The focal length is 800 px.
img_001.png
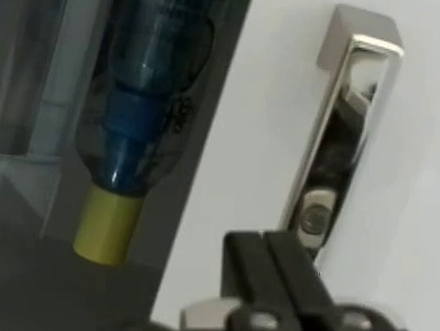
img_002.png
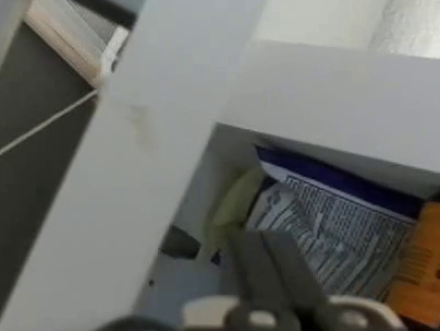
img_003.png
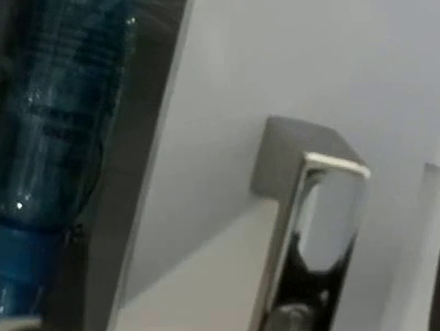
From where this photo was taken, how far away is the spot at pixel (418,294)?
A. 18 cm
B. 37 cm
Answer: A.
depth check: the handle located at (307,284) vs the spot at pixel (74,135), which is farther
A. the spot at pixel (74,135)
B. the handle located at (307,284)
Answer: A.
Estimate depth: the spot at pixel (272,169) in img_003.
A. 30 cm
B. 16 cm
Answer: B.
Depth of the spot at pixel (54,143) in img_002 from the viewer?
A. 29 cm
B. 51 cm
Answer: B.
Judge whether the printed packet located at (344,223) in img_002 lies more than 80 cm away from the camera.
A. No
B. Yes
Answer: A.
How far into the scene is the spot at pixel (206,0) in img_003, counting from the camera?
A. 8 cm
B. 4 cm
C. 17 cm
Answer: C.
